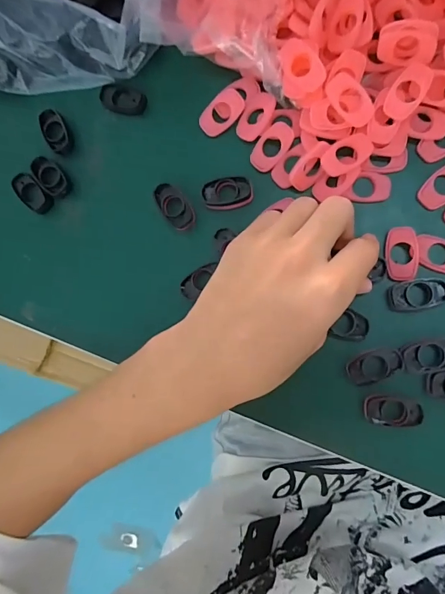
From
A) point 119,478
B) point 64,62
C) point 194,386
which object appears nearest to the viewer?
point 194,386

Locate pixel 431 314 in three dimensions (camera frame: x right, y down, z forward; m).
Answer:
(0.128, 0.010, 0.235)

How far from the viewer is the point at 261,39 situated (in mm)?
219

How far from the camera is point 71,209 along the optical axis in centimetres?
28.6

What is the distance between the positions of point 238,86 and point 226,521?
34.3 centimetres

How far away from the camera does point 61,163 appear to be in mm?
276

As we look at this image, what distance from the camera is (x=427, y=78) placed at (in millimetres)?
211

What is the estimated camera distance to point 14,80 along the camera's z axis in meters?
0.276

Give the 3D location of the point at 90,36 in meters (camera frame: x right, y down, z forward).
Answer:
(-0.082, -0.164, 0.240)

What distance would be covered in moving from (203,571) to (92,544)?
0.509 ft

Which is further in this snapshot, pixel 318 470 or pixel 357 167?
pixel 318 470

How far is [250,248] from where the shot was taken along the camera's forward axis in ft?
0.660

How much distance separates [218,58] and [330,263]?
164mm

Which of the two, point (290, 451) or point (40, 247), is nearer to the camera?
point (40, 247)

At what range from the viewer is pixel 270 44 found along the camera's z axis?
218 millimetres

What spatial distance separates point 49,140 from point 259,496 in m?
0.338

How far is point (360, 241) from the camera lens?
20.1 cm

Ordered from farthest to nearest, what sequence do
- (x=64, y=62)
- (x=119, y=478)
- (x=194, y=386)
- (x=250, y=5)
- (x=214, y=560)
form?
(x=119, y=478) > (x=214, y=560) > (x=64, y=62) > (x=250, y=5) > (x=194, y=386)

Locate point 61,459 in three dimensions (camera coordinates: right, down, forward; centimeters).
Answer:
(-9.1, 9.2, 23.8)

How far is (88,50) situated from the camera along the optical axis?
24.7 centimetres

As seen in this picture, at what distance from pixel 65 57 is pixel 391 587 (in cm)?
43.8

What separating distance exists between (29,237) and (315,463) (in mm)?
297

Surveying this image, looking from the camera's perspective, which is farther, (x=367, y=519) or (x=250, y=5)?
(x=367, y=519)
